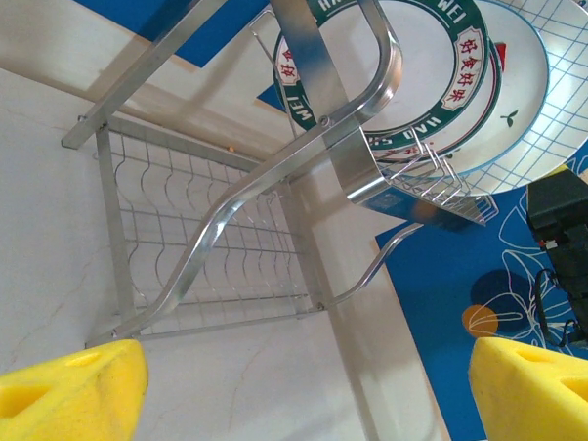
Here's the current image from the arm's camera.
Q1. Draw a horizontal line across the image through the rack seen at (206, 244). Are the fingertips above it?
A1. No.

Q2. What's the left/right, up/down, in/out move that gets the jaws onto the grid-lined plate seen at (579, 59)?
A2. The end effector reaches the grid-lined plate seen at (579, 59) with its fingertips after moving 10.8 inches right, 1.9 inches up and 13.5 inches forward.

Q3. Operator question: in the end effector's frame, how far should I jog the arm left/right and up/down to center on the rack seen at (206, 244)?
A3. In the tool frame, pointing the fingers straight at the rack seen at (206, 244) calls for a shift of 3.3 inches left and 3.6 inches down.

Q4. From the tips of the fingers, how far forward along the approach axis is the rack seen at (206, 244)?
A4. In the gripper's forward direction, the gap from the tips to the rack seen at (206, 244) measures 8.4 inches.

